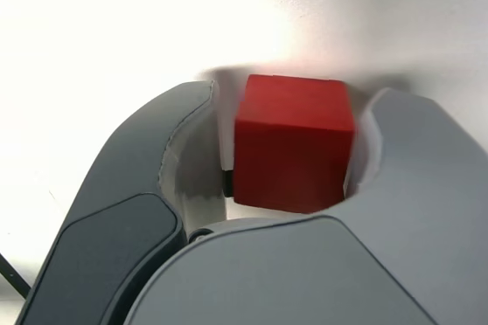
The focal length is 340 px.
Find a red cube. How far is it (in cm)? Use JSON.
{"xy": [293, 123], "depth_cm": 11.4}
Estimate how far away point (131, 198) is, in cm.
7.6
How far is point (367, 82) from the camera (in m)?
0.143
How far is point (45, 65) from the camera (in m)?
0.173
